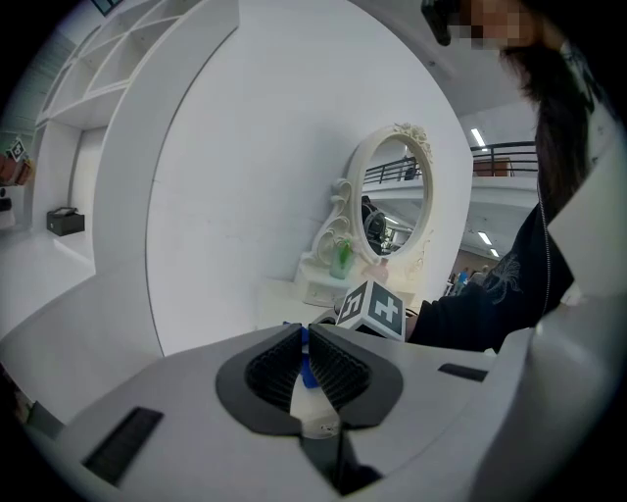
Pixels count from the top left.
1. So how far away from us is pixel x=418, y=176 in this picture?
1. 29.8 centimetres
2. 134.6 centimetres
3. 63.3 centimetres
3. 63.3 centimetres
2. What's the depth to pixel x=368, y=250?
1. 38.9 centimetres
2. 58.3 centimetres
2. 58.3 centimetres
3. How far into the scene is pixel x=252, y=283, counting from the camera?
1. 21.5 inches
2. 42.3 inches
1. 21.5 inches
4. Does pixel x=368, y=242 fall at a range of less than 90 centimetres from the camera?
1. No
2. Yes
2. Yes
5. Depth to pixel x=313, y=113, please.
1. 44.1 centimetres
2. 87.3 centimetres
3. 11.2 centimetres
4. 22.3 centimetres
1. 44.1 centimetres
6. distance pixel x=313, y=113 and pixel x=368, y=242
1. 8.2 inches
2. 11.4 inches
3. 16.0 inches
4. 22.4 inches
4. 22.4 inches
